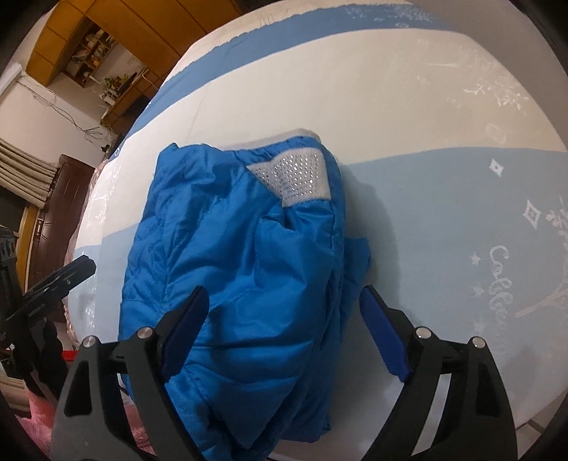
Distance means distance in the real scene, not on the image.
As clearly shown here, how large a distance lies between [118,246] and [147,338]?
482 millimetres

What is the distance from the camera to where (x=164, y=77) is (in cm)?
157.7

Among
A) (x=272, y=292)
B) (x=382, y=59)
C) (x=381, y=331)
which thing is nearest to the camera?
(x=381, y=331)

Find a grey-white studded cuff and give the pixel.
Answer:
[298,175]

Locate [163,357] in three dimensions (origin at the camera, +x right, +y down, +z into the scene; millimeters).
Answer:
(-44, 45, 62)

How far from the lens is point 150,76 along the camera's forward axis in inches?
59.73

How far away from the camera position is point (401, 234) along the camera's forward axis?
0.162 meters

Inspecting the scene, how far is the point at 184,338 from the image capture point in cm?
8.1

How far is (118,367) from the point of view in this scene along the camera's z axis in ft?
0.176

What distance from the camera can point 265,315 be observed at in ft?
0.344

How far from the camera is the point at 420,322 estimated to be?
0.134 m

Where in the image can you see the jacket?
[241,262]

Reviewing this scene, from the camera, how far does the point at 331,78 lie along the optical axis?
269mm

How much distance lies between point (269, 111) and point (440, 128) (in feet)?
0.797

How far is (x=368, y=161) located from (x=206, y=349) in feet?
0.672

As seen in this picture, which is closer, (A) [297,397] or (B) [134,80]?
(A) [297,397]

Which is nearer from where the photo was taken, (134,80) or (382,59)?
(382,59)

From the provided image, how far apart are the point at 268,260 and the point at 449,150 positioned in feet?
0.667

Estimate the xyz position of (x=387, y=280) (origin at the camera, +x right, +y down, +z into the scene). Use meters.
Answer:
(0.081, 0.035, 0.156)
